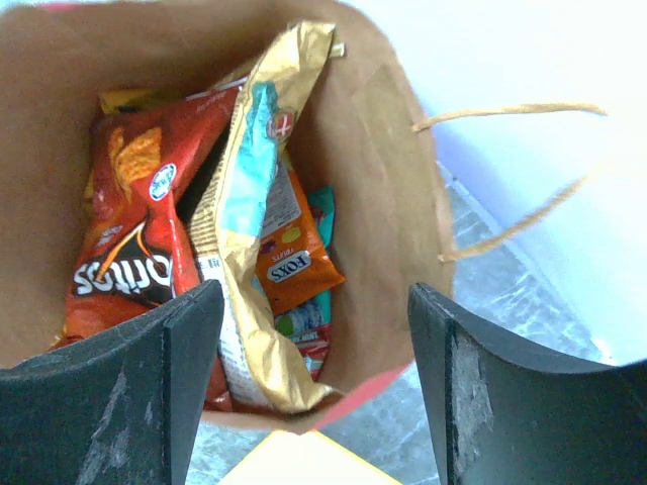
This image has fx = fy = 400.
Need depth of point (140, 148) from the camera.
Point (140, 148) sits about 276 millimetres away.

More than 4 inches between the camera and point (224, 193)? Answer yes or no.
Yes.

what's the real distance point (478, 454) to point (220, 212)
It's about 155 millimetres.

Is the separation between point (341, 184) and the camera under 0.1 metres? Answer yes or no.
No.

